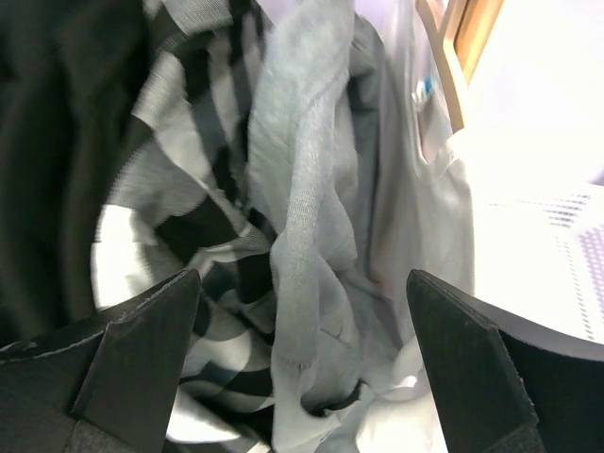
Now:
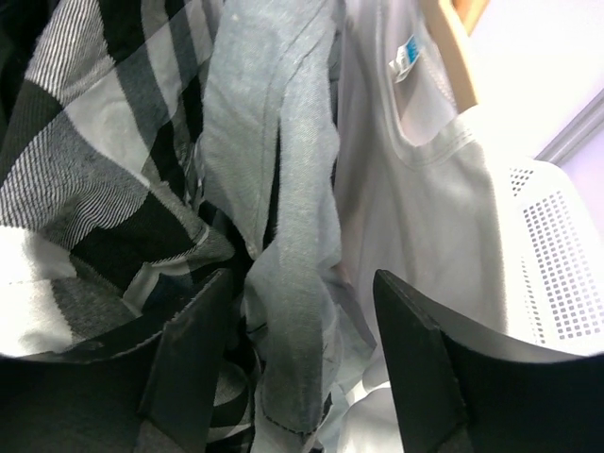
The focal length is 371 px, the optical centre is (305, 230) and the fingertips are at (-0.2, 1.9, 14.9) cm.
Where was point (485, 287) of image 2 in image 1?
[464, 278]
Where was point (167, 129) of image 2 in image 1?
[224, 150]
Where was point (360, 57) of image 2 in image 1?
[394, 89]
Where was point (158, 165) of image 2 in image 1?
[217, 177]
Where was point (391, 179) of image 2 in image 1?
[412, 193]
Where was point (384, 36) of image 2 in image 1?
[411, 72]
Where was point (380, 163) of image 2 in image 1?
[406, 180]
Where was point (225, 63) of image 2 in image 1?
[262, 102]
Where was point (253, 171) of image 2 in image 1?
[283, 181]
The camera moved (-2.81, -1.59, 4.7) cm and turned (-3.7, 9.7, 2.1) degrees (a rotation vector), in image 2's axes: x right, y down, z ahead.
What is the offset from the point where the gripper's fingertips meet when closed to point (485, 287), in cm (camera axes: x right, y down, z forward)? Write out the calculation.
In image 1: (464, 278)
Lens distortion: small
Corrected for the turn = (464, 278) rotated by (3.7, -9.7, -2.1) degrees = (394, 247)
Shift in x = 394 - 485 = -91 px
Pixels from centre = 394 - 305 = 89 px
Depth = (focal length * move right - pixels from centre * move ahead) / shift = (371 * (-2.81) - 89 * 4.7) / (-91) = (-1042.51 - 418.3) / (-91) = -1460.81 / (-91) = 16.1 cm
Right of the camera = (x - centre x) * depth / focal length = (485 - 305) * 16.1 / 371 = 7.8 cm
Down from the camera = (y - centre y) * depth / focal length = (287 - 230) * 16.1 / 371 = 2.5 cm
Offset = (right, down, depth) - fingertips = (7.8, 2.5, 16.1) - (-0.2, 1.9, 14.9) = (8.0, 0.6, 1.2) cm
If I closed now, would that point be between the fingertips? no
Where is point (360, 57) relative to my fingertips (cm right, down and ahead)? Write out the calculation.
In image 1: (394, 89)
Lens distortion: small
Corrected for the turn = (394, 89) rotated by (3.7, -9.7, -2.1) degrees = (325, 63)
Shift in x = 325 - 360 = -35 px
Pixels from centre = 325 - 305 = 20 px
Depth = (focal length * move right - pixels from centre * move ahead) / shift = (371 * (-2.81) - 20 * 4.7) / (-35) = (-1042.51 - 94) / (-35) = -1136.51 / (-35) = 32.5 cm
Right of the camera = (x - centre x) * depth / focal length = (360 - 305) * 32.5 / 371 = 4.8 cm
Down from the camera = (y - centre y) * depth / focal length = (57 - 230) * 32.5 / 371 = -15.2 cm
Offset = (right, down, depth) - fingertips = (4.8, -15.2, 32.5) - (-0.2, 1.9, 14.9) = (5.0, -17.1, 17.6) cm
If I closed now, would that point be between the fingertips? no
